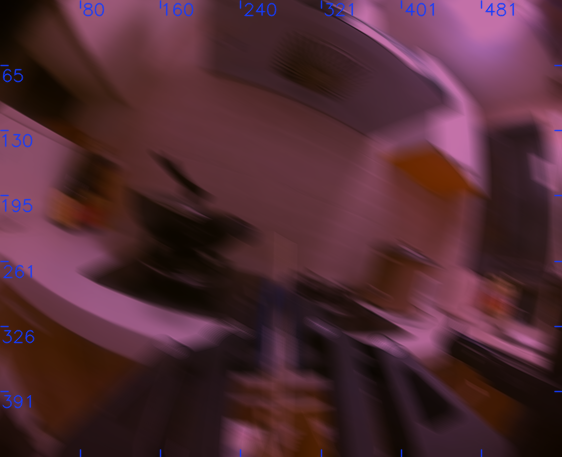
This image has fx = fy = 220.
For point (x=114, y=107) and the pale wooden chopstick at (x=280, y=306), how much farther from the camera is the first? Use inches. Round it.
19 in.
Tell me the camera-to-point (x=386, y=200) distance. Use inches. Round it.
39 in.
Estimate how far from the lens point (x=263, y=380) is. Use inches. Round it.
10 in.
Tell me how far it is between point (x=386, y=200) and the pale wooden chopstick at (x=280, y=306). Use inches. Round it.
42 in.
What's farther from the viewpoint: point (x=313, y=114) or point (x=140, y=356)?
Point (x=313, y=114).
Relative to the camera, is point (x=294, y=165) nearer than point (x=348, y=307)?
No.
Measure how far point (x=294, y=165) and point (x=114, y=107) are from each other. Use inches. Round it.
33 in.
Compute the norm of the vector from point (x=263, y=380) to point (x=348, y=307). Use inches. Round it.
16 in.
